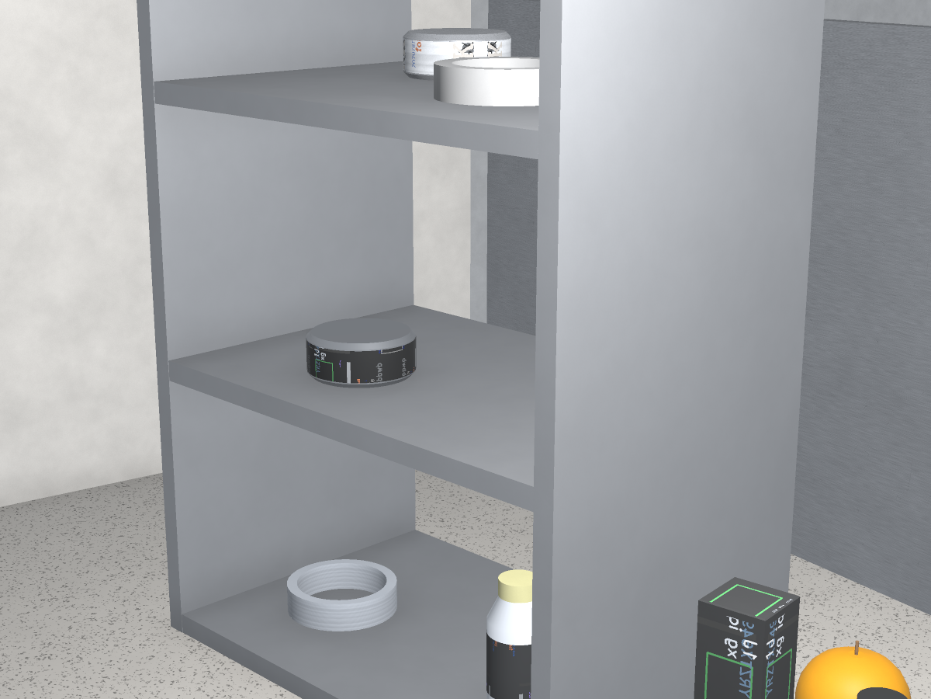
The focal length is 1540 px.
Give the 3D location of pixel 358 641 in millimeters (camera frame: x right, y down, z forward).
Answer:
(-86, 237, 1246)

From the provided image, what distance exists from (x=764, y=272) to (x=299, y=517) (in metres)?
0.509

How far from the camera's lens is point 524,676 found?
111.1cm

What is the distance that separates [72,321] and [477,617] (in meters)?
0.564

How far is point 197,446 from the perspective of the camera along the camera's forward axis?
1273mm

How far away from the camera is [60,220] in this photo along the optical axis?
154.8 centimetres

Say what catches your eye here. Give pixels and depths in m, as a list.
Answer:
- bottle [510,638]: 1.104 m

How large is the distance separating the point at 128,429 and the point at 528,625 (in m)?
0.684

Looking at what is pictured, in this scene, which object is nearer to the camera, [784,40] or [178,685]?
[784,40]

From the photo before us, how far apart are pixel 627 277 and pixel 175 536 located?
508mm

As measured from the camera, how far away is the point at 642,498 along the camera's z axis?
3.331ft

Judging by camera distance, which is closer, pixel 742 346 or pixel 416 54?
pixel 742 346

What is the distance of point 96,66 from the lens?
5.034 feet

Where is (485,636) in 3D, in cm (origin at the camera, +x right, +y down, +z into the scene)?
(1.6, 23.4, 125.6)

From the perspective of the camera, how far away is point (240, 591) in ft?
4.386

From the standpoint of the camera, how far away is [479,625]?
1275 millimetres

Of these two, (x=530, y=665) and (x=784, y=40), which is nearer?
(x=784, y=40)

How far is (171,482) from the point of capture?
4.156 ft
